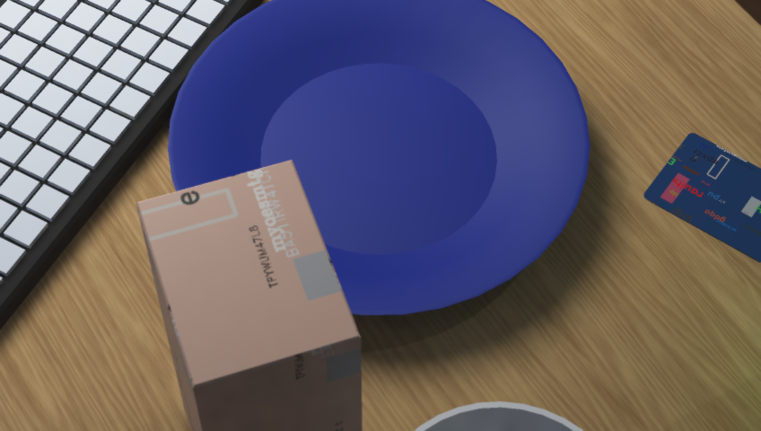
<question>Compute the depth of the plate at pixel (x=395, y=137) in camera coordinates.</question>
<answer>It's about 81.5 cm away.</answer>
<question>What's the depth to the box at pixel (x=253, y=306)?</question>
<answer>Roughly 55.2 cm from the viewpoint.</answer>
<question>Kindly provide the distance between the plate at pixel (x=395, y=137) and the box at pixel (x=253, y=306).</question>
<answer>Straight line: 28.0 cm.</answer>
<question>Give me the depth of the point at (x=246, y=68).</question>
<answer>The camera is 82.8 cm from the point at (x=246, y=68).</answer>
<question>Tell me the distance from the viewpoint to the point at (x=154, y=2).</question>
<answer>Maybe 85.6 cm.</answer>
<question>How far are the point at (x=528, y=233) and the point at (x=743, y=189) from each other?</question>
<answer>Just about 12.7 cm.</answer>
<question>How much distance separates the camera from the point at (x=495, y=16)?</question>
<answer>Around 84.0 cm.</answer>
<question>Where along the depth axis is the point at (x=195, y=163), counting from the camera?</question>
<answer>78.7 cm.</answer>
